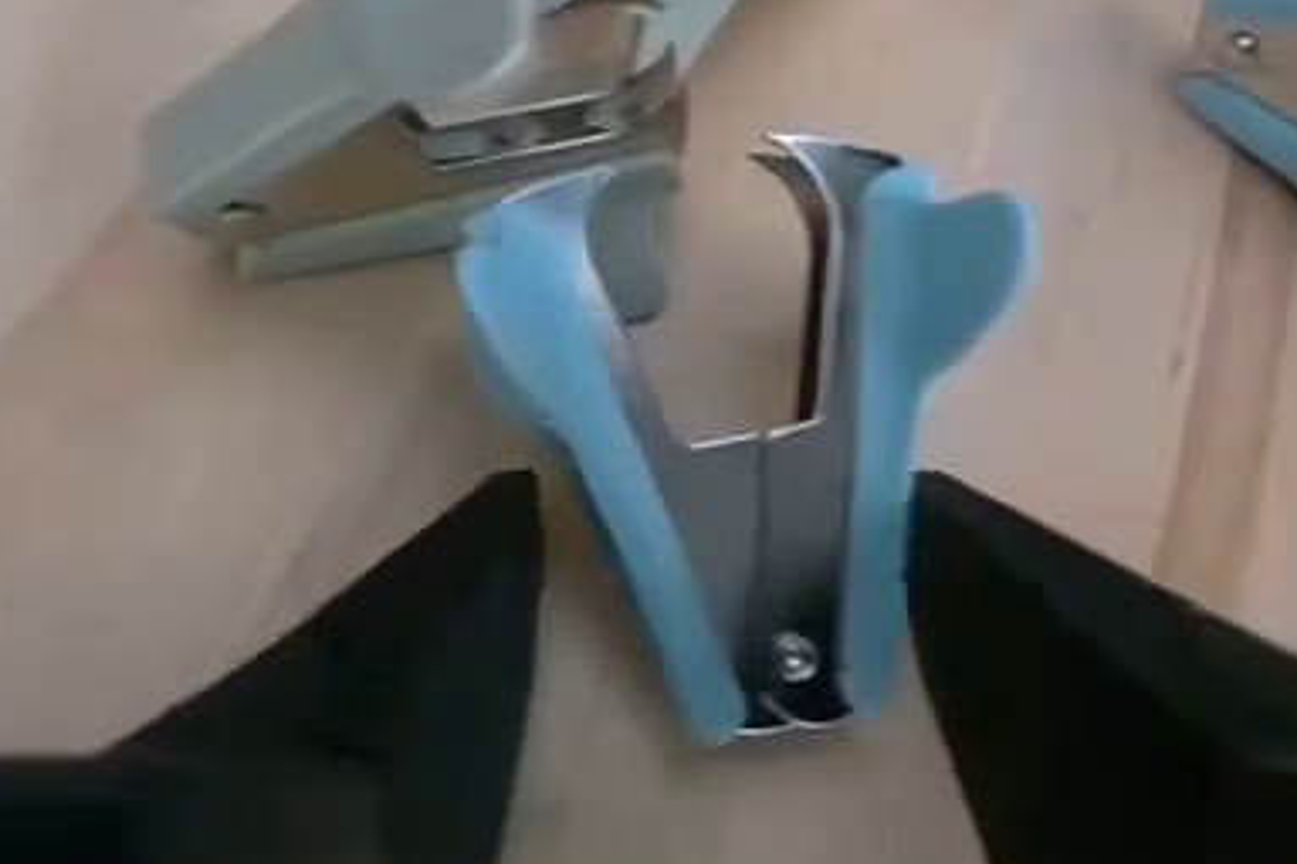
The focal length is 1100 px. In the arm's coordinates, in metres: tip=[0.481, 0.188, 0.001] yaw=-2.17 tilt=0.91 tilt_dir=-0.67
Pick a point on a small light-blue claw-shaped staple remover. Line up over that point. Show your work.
Small light-blue claw-shaped staple remover: pixel (753, 448)
Going straight down, the gripper lands at: (737, 509)
Error right in the picture ~ -0.001 m
Error up in the picture ~ 0.000 m
Picture right, in the arm's axes = (cos(yaw), sin(yaw)) = (cos(-2.17), sin(-2.17)) = (-0.564, -0.826)
Picture up, in the arm's axes = (-sin(yaw), cos(yaw)) = (0.826, -0.564)
Move = error right * picture right + error up * picture up = -0.001 * (-0.564, -0.826) + 0.000 * (0.826, -0.564) = (0.001, 0.001) m
Goal = tip + move = (0.481, 0.188) + (0.001, 0.001) = (0.482, 0.189) m
Length of the move = sqrt(0.001**2 + 0.001**2) = 0.001 m
Already lined up (within 0.02 m)? 0.001 < 0.02, so yes
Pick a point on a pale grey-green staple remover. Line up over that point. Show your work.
Pale grey-green staple remover: pixel (492, 38)
Going straight down, the gripper lands at: (737, 509)
Error right in the picture ~ -0.025 m
Error up in the picture ~ 0.022 m
Picture right, in the arm's axes = (cos(yaw), sin(yaw)) = (cos(-2.17), sin(-2.17)) = (-0.564, -0.826)
Picture up, in the arm's axes = (-sin(yaw), cos(yaw)) = (0.826, -0.564)
Move = error right * picture right + error up * picture up = -0.025 * (-0.564, -0.826) + 0.022 * (0.826, -0.564) = (0.032, 0.008) m
Goal = tip + move = (0.481, 0.188) + (0.032, 0.008) = (0.513, 0.196) m
Length of the move = sqrt(0.032**2 + 0.008**2) = 0.033 m
Already lined up (within 0.02 m)? 0.033 >= 0.02, so no
